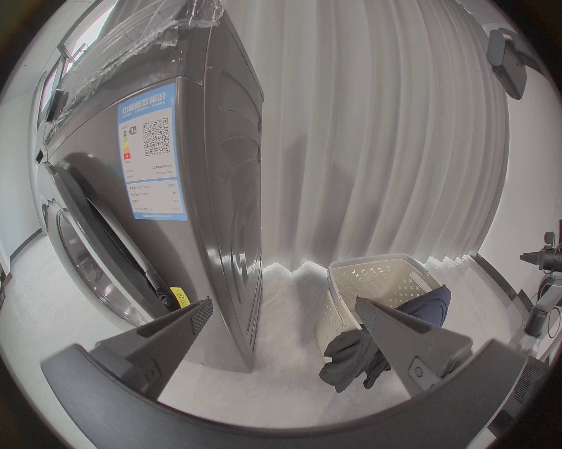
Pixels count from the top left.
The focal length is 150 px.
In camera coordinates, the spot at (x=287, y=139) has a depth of 60.2 centimetres.
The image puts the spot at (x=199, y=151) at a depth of 10.7 centimetres.
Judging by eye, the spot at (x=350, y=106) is 50.5 centimetres from the camera.
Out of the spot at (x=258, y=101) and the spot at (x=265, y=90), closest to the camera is the spot at (x=258, y=101).
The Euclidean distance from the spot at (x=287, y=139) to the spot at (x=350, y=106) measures 30.9 centimetres.
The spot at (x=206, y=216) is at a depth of 13.4 centimetres.
